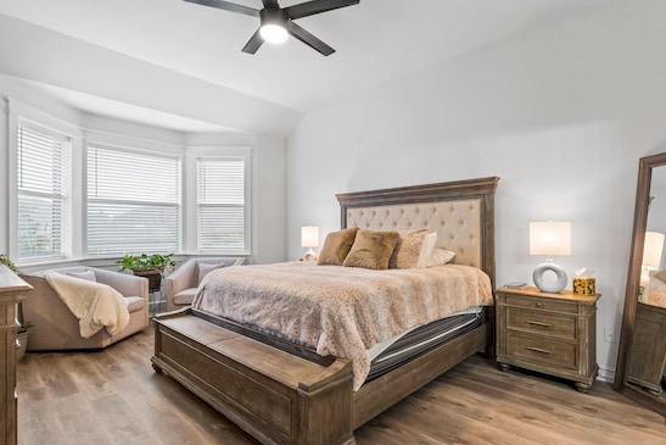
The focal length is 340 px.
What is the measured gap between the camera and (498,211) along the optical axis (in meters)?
3.35

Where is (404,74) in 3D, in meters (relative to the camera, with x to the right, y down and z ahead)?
(0.85, -1.72, 4.04)

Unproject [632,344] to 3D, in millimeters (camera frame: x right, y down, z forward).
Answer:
(2237, 911, 2461)

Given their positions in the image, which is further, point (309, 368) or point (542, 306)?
point (542, 306)

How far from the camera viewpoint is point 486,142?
3.45m

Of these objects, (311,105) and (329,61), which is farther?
(311,105)

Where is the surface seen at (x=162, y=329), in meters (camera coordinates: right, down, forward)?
(-1.42, 0.90, 2.85)

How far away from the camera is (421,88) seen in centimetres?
396

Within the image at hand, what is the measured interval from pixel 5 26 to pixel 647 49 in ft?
17.3

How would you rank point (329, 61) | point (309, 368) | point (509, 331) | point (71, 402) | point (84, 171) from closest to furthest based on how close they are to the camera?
point (309, 368) → point (71, 402) → point (509, 331) → point (329, 61) → point (84, 171)

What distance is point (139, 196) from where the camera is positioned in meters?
5.36

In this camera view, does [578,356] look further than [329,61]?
No

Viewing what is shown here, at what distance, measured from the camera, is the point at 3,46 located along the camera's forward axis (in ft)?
10.6

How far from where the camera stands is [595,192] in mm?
2812

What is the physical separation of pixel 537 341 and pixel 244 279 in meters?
2.40

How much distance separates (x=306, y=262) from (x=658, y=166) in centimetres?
311

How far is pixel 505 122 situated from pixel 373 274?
82.8 inches

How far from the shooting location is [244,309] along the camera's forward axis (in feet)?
8.02

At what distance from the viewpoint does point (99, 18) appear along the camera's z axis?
302 cm

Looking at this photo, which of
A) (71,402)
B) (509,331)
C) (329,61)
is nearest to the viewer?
(71,402)

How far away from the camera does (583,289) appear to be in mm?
2680

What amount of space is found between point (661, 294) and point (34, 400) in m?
4.49

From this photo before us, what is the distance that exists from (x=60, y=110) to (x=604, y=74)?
5.93 m
